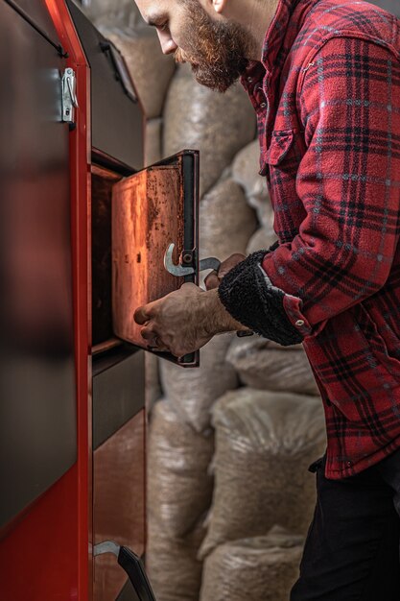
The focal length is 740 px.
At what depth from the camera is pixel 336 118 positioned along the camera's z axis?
1.01m

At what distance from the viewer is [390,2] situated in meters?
2.11

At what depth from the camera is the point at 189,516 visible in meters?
2.55

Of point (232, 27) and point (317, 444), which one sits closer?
point (232, 27)

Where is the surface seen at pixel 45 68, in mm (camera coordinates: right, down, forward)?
(-225, -337, 1079)

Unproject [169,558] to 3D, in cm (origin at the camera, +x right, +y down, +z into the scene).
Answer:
(-11, 89, 257)

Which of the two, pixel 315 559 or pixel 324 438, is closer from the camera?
pixel 315 559

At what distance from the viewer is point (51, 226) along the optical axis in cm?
109

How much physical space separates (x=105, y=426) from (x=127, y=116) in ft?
2.29

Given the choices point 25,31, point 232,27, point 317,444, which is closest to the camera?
point 25,31

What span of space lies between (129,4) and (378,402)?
1.92m

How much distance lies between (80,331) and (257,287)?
30 cm

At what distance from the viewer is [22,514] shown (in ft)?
3.36

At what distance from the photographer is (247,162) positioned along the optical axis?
243 cm

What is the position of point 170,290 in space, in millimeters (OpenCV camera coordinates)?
(-52, -18, 1295)

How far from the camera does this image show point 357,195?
3.34ft

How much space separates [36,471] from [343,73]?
2.28 ft

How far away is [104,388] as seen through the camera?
1403 mm

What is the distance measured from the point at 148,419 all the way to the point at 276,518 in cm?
57

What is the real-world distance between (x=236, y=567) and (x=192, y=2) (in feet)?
5.73

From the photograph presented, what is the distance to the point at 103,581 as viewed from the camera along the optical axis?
1395mm

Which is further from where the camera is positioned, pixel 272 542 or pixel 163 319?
pixel 272 542

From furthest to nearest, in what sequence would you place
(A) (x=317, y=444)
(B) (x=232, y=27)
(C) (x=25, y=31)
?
1. (A) (x=317, y=444)
2. (B) (x=232, y=27)
3. (C) (x=25, y=31)
